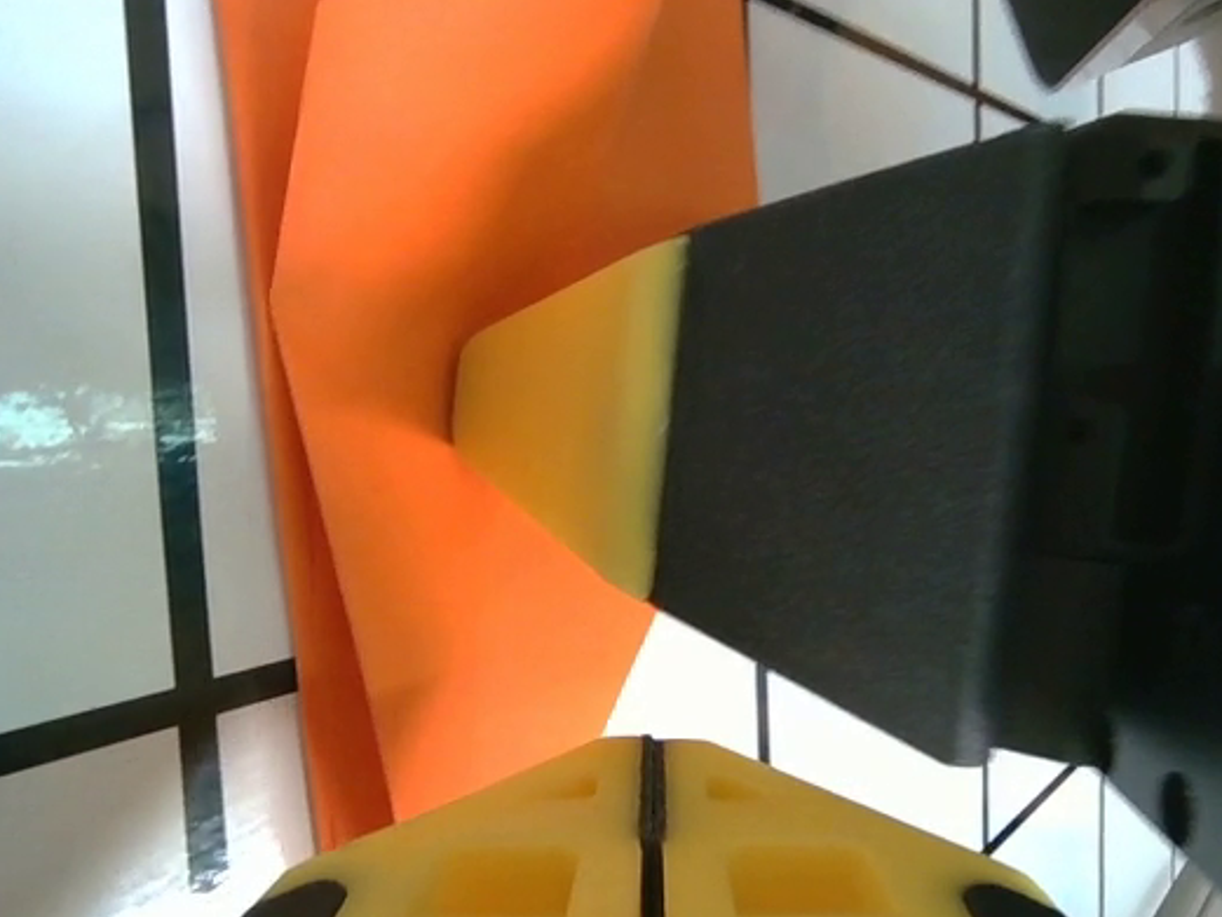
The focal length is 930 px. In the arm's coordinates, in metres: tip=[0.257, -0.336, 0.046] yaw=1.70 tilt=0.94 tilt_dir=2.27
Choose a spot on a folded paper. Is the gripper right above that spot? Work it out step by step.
Folded paper: at (505, 181)
Going straight down, the gripper lands at: (436, 712)
Offset right in the image ≈ 0.009 m
Offset up in the image ≈ 0.068 m
Image right, in the arm's axes = (cos(yaw), sin(yaw)) = (cos(1.70), sin(1.70)) = (-0.129, 0.992)
Image up, in the arm's axes = (-sin(yaw), cos(yaw)) = (-0.992, -0.129)
Move = offset right · image right + offset up · image up = 0.009 · (-0.129, 0.992) + 0.068 · (-0.992, -0.129) = (-0.069, 0.000) m
Goal = tip + move = (0.257, -0.336) + (-0.069, 0.000) = (0.188, -0.336) m
Length of the move = √((-0.069)² + 0.000²) = 0.069 m
Lined up (within 0.02 m)? 0.069 ≥ 0.02, so no
